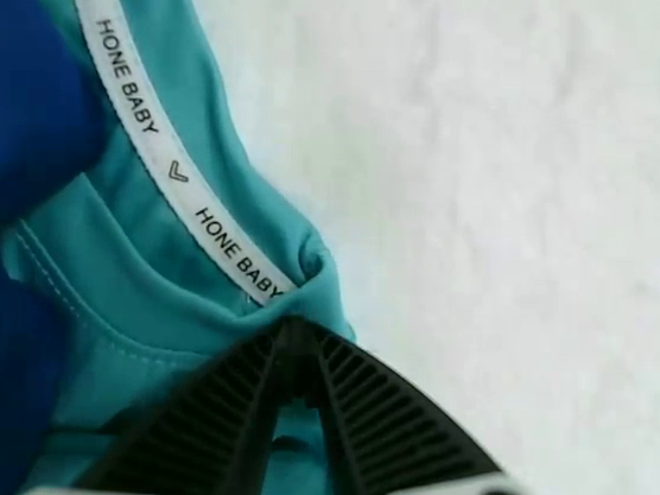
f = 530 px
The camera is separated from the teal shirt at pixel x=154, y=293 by 4.9 inches.
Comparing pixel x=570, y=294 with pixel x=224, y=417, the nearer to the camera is pixel x=224, y=417.
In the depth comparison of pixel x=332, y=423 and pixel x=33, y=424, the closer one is pixel x=332, y=423.
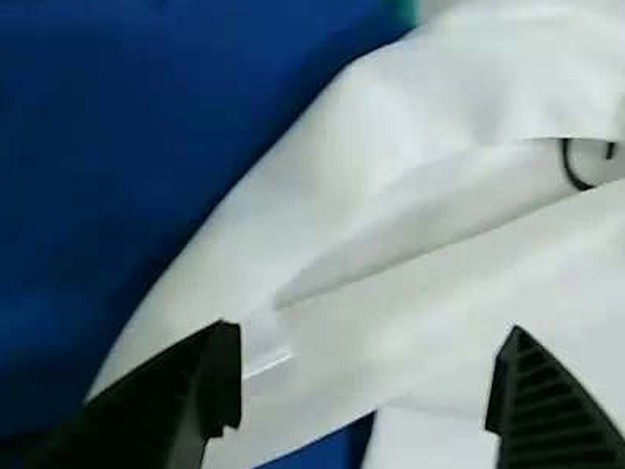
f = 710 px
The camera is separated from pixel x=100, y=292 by 6.2 inches.
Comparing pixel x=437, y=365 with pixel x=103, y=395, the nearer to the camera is pixel x=103, y=395.
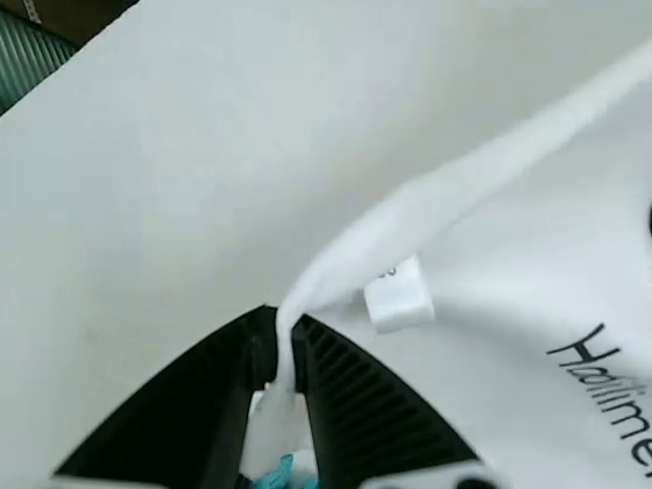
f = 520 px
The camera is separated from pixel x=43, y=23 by 38.2 inches.
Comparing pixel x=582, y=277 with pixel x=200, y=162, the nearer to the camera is pixel x=582, y=277.
